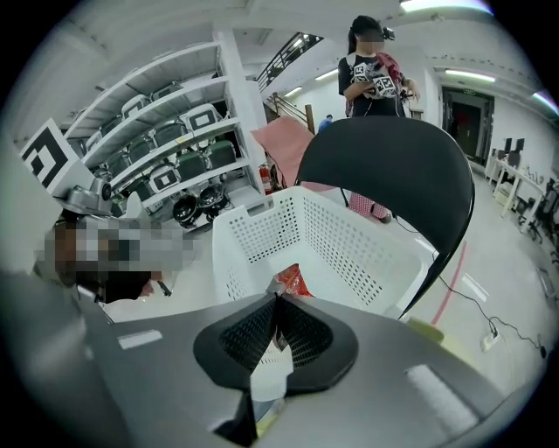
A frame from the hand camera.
Q: Give me the depth of the small red-orange packet at column 292, row 283. Answer in cm. Roughly is fine. Spell it out.
A: Twelve centimetres.
Q: Depth-wise, the point at column 212, row 173 or the white perforated basket at column 350, row 245: which comes first?
A: The white perforated basket at column 350, row 245.
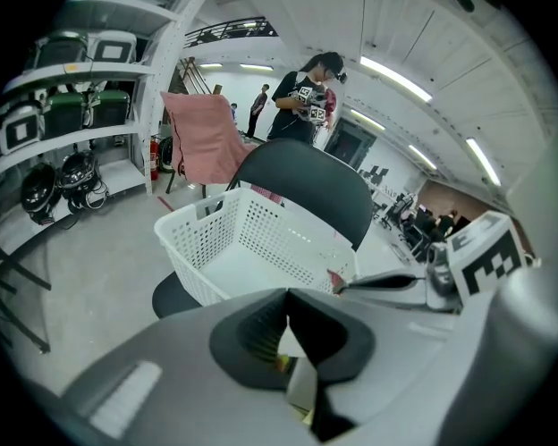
Q: Give me the depth of the white perforated basket at column 255, row 243. Answer in cm. Roughly is fine. Spell it out.
A: Forty-two centimetres.
Q: Depth-wise, the point at column 266, row 127 or the point at column 167, row 244: which comes first?
A: The point at column 167, row 244.
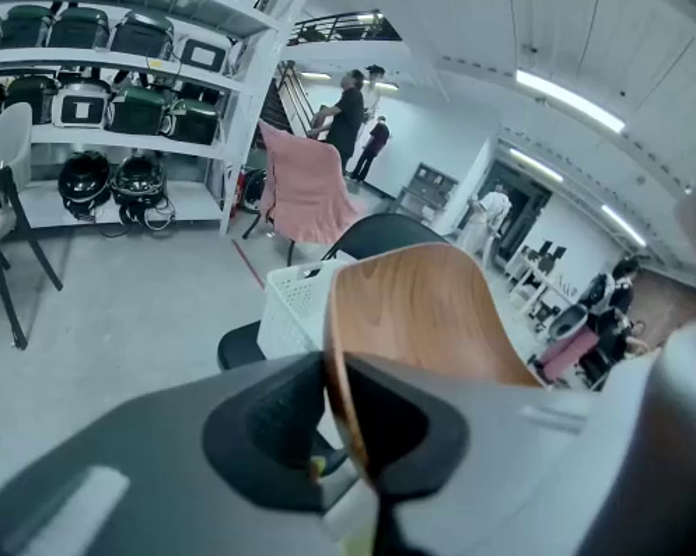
Q: Give me the depth of the tray at column 432, row 310. Answer in cm. Roughly is fine. Spell it out.
A: Twenty-one centimetres.
Q: Depth-wise, the point at column 167, row 317 or the point at column 276, row 191: which comes first?
A: The point at column 167, row 317.
